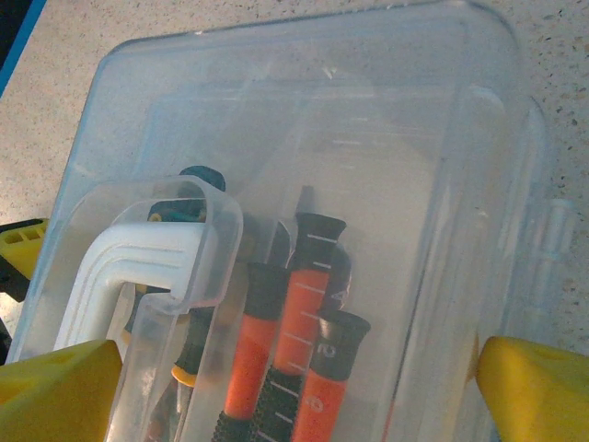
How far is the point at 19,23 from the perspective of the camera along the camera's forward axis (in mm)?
533

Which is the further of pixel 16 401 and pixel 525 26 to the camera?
pixel 525 26

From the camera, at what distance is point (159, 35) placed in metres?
0.334

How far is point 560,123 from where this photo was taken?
0.164m

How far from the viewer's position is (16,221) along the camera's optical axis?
1.335ft

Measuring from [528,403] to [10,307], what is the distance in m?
0.464

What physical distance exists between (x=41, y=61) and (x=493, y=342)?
0.571 m

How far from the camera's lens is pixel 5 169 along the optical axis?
446mm

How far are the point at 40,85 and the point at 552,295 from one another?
55.5cm

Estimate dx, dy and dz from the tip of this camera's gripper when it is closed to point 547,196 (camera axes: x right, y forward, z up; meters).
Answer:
(0.111, 0.067, 0.047)

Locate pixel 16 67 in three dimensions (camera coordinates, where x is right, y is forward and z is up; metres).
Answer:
(-0.383, 0.489, 0.215)

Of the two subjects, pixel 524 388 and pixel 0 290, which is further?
pixel 0 290

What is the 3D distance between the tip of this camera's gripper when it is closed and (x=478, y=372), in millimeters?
48

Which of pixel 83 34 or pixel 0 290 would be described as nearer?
pixel 0 290

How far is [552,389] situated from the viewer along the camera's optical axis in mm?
68

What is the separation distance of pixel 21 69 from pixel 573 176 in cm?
61.5

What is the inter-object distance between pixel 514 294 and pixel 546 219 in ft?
0.117

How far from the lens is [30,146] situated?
1.389 feet

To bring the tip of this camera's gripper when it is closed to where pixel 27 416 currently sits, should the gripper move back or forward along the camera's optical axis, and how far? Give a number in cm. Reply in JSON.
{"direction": "back", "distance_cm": 3.0}

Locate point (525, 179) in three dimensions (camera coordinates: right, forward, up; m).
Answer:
(0.103, 0.160, 0.020)

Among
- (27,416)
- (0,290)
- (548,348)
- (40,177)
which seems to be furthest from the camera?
(40,177)

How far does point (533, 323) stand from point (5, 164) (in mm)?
566

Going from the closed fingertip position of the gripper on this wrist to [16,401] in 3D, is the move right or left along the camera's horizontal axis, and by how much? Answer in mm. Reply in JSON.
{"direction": "left", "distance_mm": 51}

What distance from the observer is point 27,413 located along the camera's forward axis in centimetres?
6.3

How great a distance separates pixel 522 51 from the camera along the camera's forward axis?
0.174m

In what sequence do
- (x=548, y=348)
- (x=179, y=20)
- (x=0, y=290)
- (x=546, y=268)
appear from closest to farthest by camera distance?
(x=548, y=348) → (x=546, y=268) → (x=0, y=290) → (x=179, y=20)

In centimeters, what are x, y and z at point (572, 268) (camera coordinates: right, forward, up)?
(11.7, 15.1, -1.8)
